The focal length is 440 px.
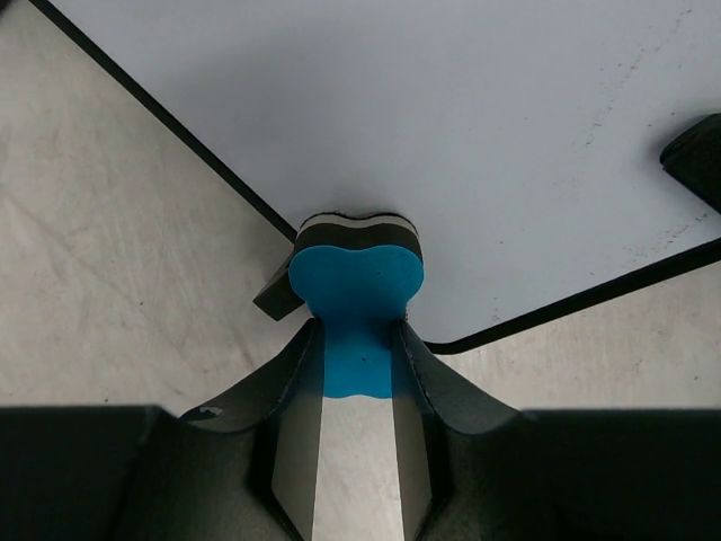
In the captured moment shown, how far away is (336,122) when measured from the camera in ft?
0.412

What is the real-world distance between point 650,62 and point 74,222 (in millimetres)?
196

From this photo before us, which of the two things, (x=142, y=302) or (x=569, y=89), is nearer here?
(x=569, y=89)

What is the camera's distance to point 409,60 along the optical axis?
10.8 centimetres

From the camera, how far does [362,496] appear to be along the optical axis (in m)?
0.214

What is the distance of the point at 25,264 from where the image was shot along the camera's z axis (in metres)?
0.178

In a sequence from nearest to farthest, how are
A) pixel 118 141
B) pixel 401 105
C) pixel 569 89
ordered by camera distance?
1. pixel 569 89
2. pixel 401 105
3. pixel 118 141

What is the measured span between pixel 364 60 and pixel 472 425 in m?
0.092

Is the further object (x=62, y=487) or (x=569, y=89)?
(x=569, y=89)

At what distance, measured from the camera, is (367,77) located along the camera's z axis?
0.376 ft

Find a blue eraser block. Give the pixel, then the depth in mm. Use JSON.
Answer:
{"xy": [357, 281], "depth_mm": 129}

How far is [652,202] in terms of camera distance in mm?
104

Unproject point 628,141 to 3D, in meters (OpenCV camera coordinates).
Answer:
(0.059, -0.030, 0.097)

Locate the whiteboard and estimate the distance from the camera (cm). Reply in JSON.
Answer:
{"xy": [451, 125], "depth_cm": 11.3}

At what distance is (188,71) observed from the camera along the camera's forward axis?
129 mm

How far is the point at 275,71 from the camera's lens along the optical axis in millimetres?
121

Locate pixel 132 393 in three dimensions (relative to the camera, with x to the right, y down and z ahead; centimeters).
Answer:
(-10.2, 5.1, 19.4)

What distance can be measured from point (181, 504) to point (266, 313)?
0.444 feet

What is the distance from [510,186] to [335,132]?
2.03 inches
